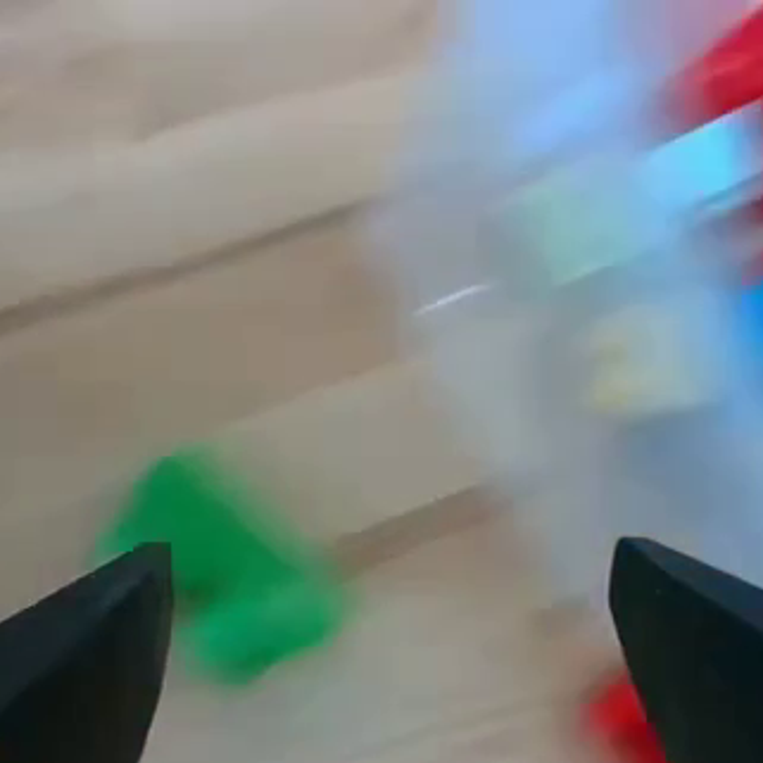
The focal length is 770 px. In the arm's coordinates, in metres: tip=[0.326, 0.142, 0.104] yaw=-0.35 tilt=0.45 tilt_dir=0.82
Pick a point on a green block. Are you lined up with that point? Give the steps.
Green block: at (257, 590)
Spot straight below the gripper: (291, 525)
Gap right in the image ≈ -0.012 m
Gap up in the image ≈ -0.014 m
Image right, in the arm's axes = (cos(yaw), sin(yaw)) = (cos(-0.35), sin(-0.35)) = (0.939, -0.343)
Image up, in the arm's axes = (-sin(yaw), cos(yaw)) = (0.343, 0.939)
Move = gap right × image right + gap up × image up = -0.012 × (0.939, -0.343) + (-0.014) × (0.343, 0.939) = (-0.016, -0.009) m
New position = tip + move = (0.326, 0.142) + (-0.016, -0.009) = (0.310, 0.133) m
Length of the move = √((-0.016)² + (-0.009)²) = 0.018 m
Lined up (within 0.02 m)? 0.018 < 0.02, so yes
